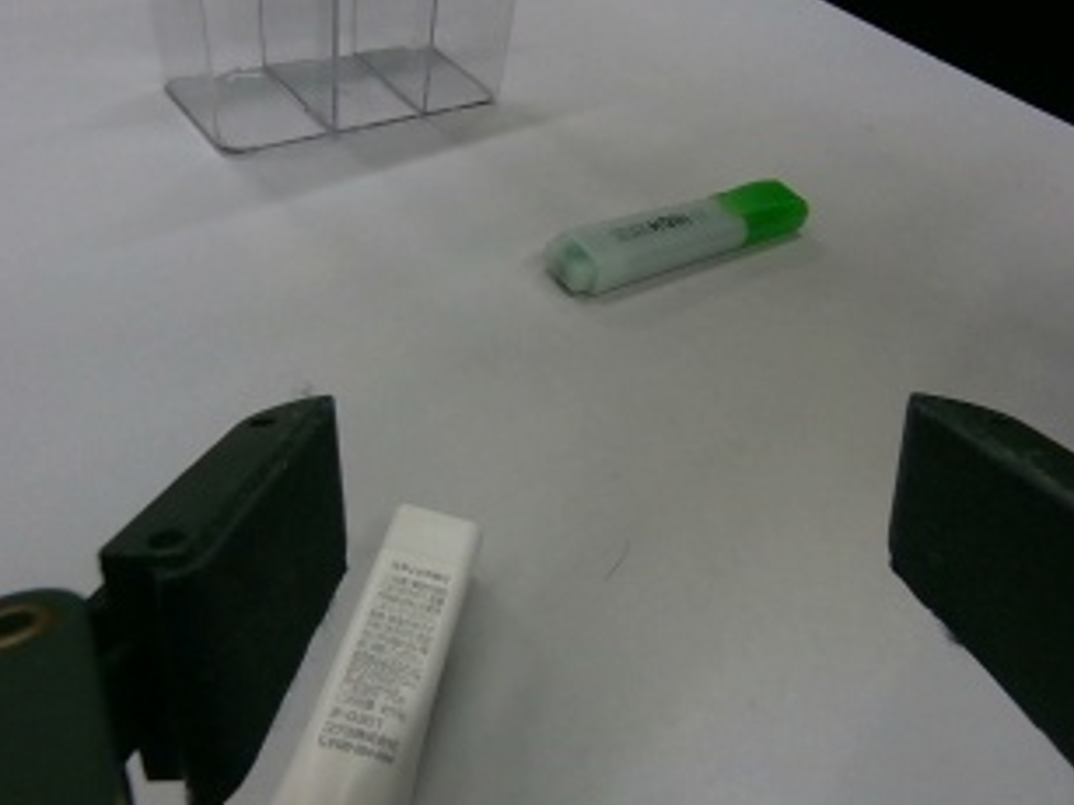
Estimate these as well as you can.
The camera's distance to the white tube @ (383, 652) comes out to 140 millimetres.
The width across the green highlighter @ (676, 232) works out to 24 millimetres.
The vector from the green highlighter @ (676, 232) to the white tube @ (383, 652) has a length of 185 millimetres.
